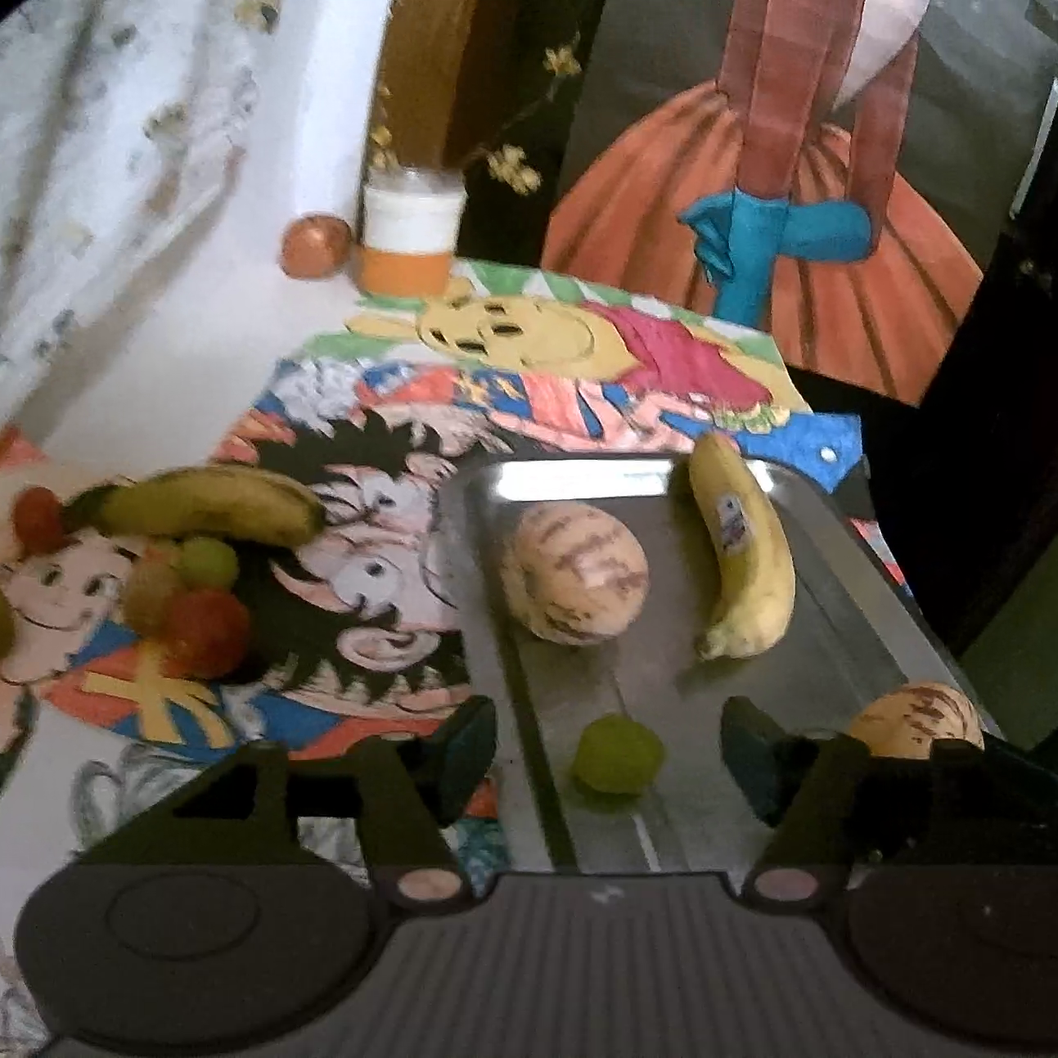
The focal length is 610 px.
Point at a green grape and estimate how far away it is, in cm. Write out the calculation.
Pixel: (619, 754)
Edge pixels: (579, 739), (653, 779)
Size in the image = √((653 − 579)² + (779 − 739)²) = 84 px
Real size ≈ 2.6 cm
Depth = focal length × real size ÷ size in the image = 610 × 2.6 ÷ 84 = 18.9 cm
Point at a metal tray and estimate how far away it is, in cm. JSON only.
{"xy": [848, 560], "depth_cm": 29.4}
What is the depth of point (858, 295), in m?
0.734
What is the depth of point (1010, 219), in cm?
62.4
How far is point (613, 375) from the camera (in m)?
0.425
